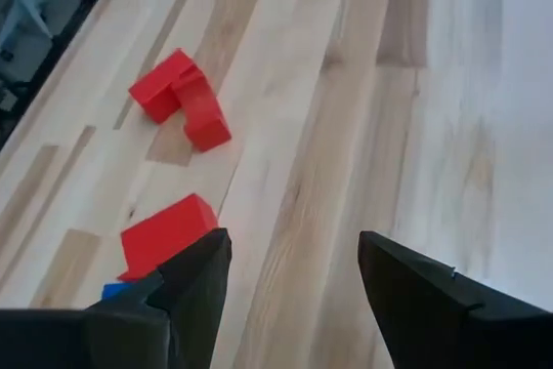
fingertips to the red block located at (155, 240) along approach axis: 9.8 centimetres
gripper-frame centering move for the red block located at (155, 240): 8.4 centimetres left; 5.5 centimetres down
